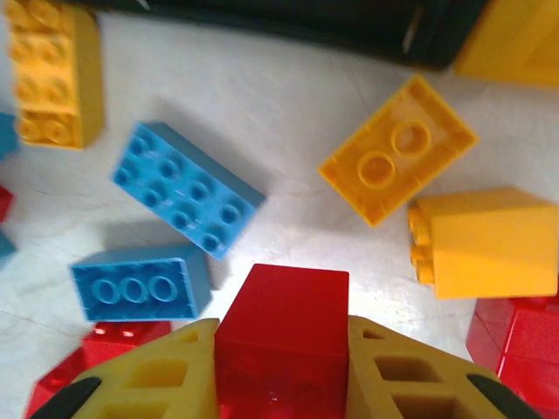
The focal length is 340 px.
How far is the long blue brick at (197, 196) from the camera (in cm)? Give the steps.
True size ~ 6.1 cm
Endpoints: (128, 146), (242, 229)
Size in the image = sqrt((242 - 128)**2 + (229 - 146)**2) = 141 px
Depth = focal length * true size / size in the image = 340 * 6.1 / 141 = 14.7 cm
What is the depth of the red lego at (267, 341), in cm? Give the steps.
True size ~ 2.9 cm
Endpoints: (215, 341), (347, 341)
Size in the image = 347 - 215 = 132 px
Depth = focal length * true size / size in the image = 340 * 2.9 / 132 = 7.5 cm
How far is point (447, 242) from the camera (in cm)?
11.8
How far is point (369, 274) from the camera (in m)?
0.160
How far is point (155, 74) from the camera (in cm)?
15.8
